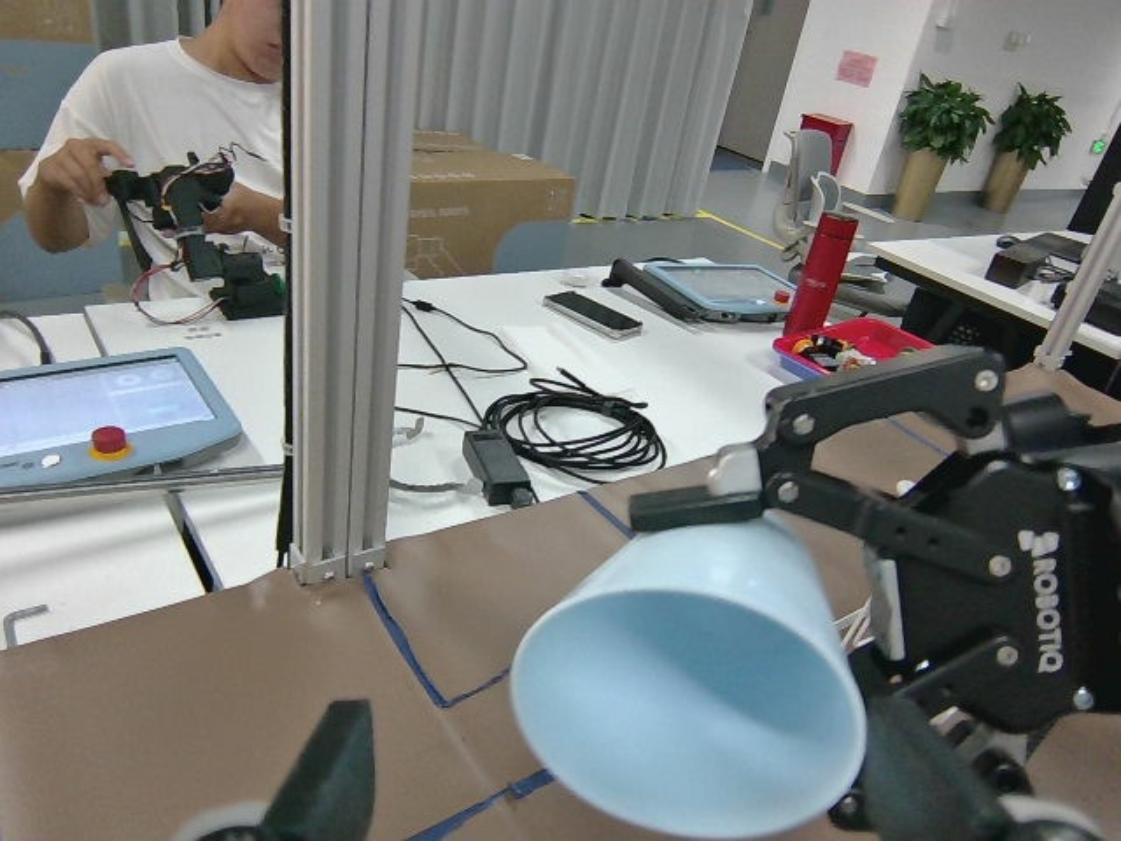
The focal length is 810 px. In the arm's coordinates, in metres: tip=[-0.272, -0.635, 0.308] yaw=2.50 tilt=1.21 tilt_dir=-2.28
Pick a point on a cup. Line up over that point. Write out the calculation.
Cup: pixel (687, 692)
Where the gripper would land: below the image
Gap right in the image ≈ 0.031 m
Gap up in the image ≈ 0.054 m
Image right, in the arm's axes = (cos(yaw), sin(yaw)) = (cos(2.50), sin(2.50)) = (-0.801, 0.598)
Image up, in the arm's axes = (-sin(yaw), cos(yaw)) = (-0.598, -0.801)
Move = gap right × image right + gap up × image up = 0.031 × (-0.801, 0.598) + 0.054 × (-0.598, -0.801) = (-0.057, -0.025) m
Target = tip + move = (-0.272, -0.635) + (-0.057, -0.025) = (-0.329, -0.660) m
Length of the move = √((-0.057)² + (-0.025)²) = 0.062 m
Lined up before the move (within 0.02 m)? 0.062 ≥ 0.02, so no
